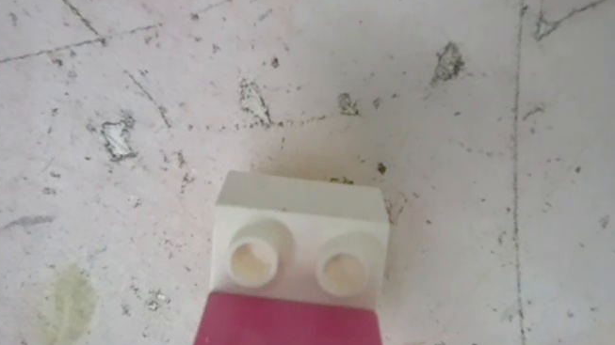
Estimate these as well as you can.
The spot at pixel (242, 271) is 0.060 metres above the table.
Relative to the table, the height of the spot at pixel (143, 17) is 0.000 metres.
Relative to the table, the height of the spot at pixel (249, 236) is 0.060 metres.
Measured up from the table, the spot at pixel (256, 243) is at 0.060 metres.
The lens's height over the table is 0.163 metres.
